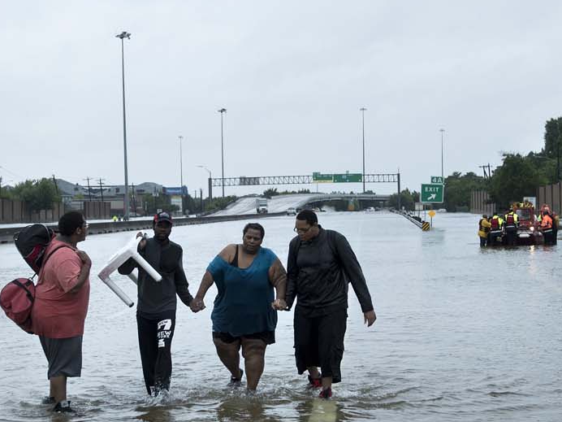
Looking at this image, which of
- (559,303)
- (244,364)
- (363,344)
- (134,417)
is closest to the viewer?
(134,417)

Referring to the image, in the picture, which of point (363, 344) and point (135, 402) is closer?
point (135, 402)

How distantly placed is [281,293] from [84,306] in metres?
1.68

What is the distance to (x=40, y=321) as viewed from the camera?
9031mm

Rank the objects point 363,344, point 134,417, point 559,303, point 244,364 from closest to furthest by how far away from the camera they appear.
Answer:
1. point 134,417
2. point 244,364
3. point 363,344
4. point 559,303

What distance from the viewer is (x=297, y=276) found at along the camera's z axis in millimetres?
9825

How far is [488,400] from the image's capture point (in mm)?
9404

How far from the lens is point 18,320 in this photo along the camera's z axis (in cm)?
906

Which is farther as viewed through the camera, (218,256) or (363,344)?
(363,344)

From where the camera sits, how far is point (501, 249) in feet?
127

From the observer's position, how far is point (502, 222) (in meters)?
40.7

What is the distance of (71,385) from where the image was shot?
34.5ft

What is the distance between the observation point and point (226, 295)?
9833 mm

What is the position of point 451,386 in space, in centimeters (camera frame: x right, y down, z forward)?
(149, 154, 1015)

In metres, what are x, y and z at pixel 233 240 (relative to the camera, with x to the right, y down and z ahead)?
(-2.11, 1.30, 51.34)

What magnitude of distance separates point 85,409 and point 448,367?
3.81 metres

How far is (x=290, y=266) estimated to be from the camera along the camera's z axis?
9.87m

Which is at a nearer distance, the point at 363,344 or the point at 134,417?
the point at 134,417

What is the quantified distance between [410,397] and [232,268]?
184 cm

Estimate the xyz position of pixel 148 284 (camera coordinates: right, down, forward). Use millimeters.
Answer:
(-1110, 611, 9655)

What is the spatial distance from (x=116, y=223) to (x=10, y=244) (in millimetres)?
20295

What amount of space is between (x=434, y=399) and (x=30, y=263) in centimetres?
348

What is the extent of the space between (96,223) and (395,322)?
6105 centimetres
